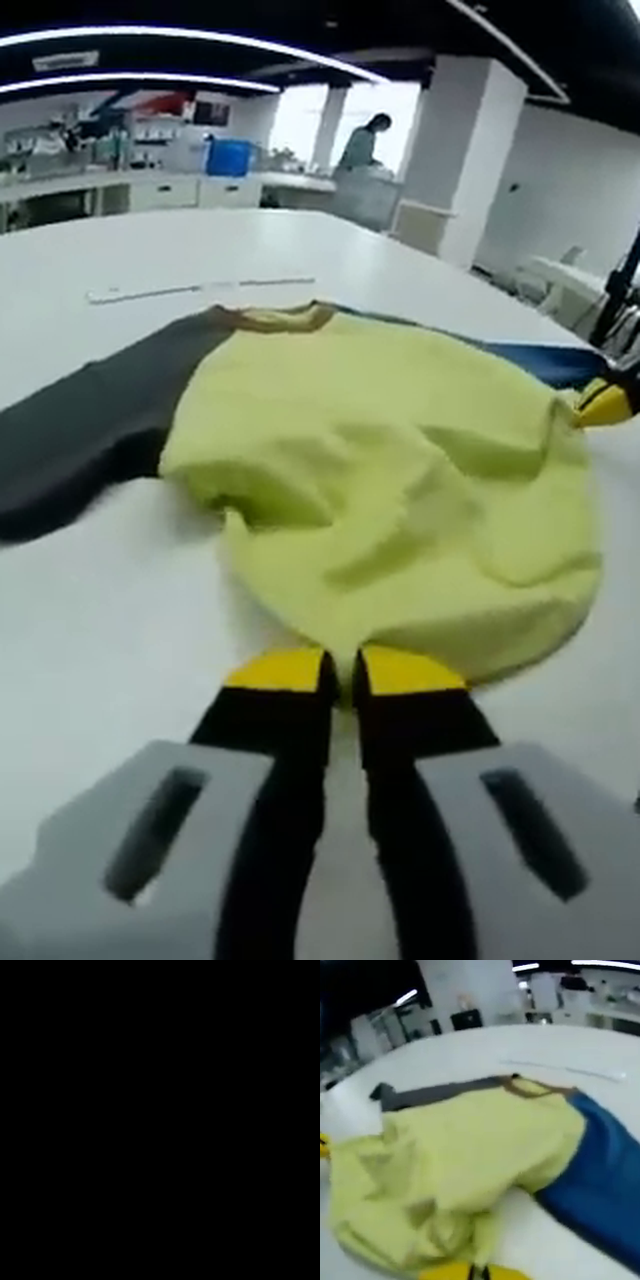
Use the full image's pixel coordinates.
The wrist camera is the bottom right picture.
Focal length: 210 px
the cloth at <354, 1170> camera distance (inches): 9
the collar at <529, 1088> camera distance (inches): 13
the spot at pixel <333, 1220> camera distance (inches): 7
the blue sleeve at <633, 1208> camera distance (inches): 5
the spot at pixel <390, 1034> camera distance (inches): 205
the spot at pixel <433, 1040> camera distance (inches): 54
